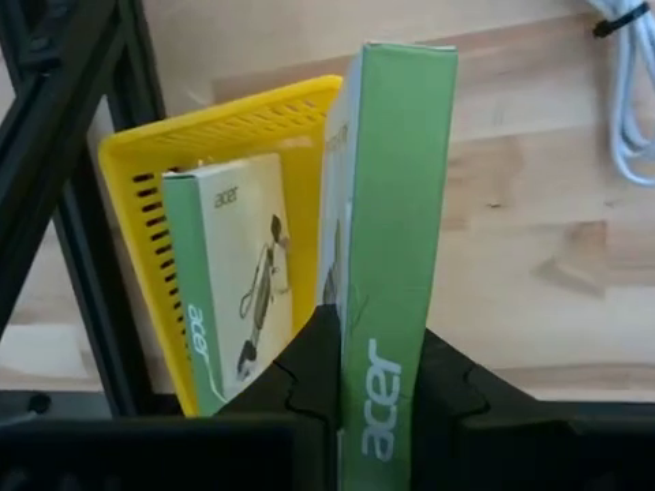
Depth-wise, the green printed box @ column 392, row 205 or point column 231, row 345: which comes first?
The green printed box @ column 392, row 205.

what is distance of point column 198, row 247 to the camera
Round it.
17 cm.

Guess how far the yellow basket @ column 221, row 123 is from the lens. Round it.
19 cm.

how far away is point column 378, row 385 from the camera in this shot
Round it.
7 cm.

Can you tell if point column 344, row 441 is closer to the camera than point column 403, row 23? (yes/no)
Yes.

